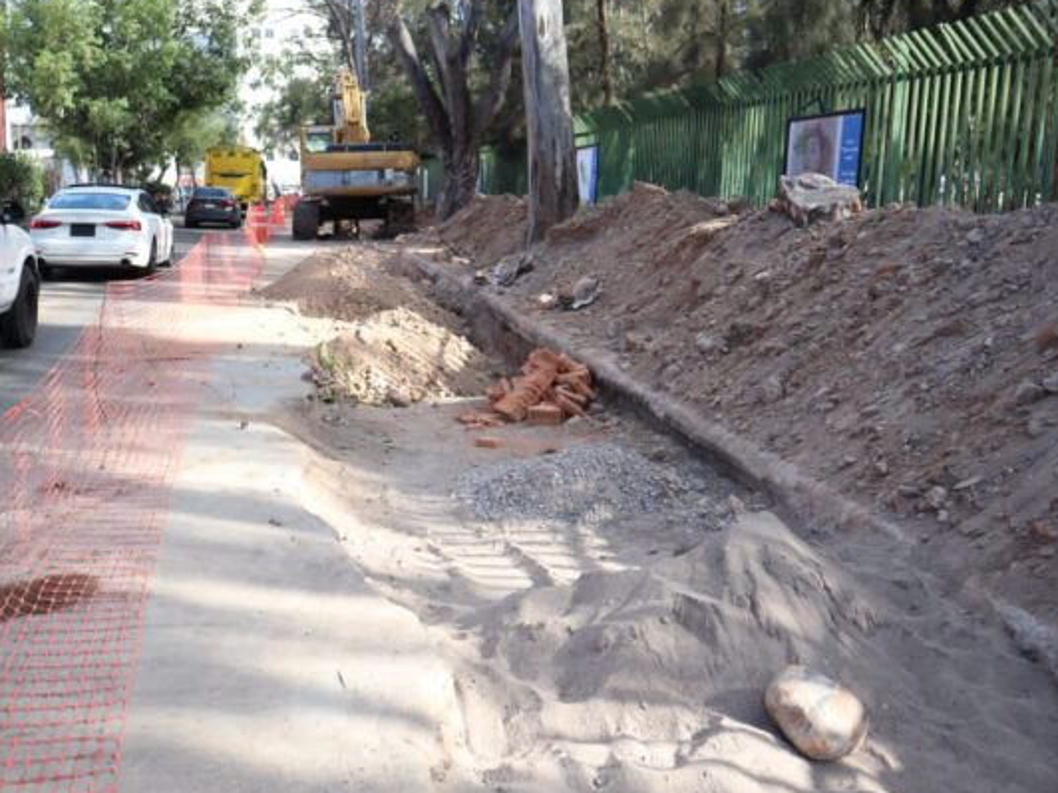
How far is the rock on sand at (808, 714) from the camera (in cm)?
355.3
